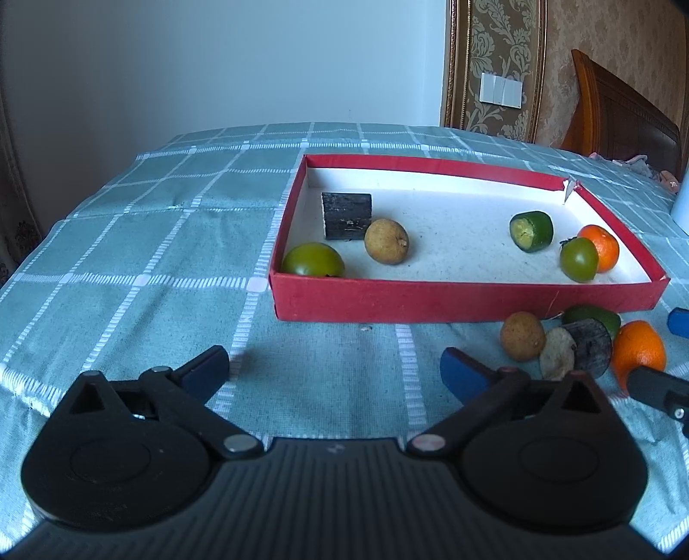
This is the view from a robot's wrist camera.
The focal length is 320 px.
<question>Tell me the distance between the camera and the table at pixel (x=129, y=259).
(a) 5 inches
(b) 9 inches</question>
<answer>(b) 9 inches</answer>
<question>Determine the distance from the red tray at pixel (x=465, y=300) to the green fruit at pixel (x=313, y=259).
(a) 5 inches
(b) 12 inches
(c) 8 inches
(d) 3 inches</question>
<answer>(d) 3 inches</answer>
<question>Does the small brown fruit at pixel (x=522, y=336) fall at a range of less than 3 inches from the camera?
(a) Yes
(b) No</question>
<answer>(b) No</answer>
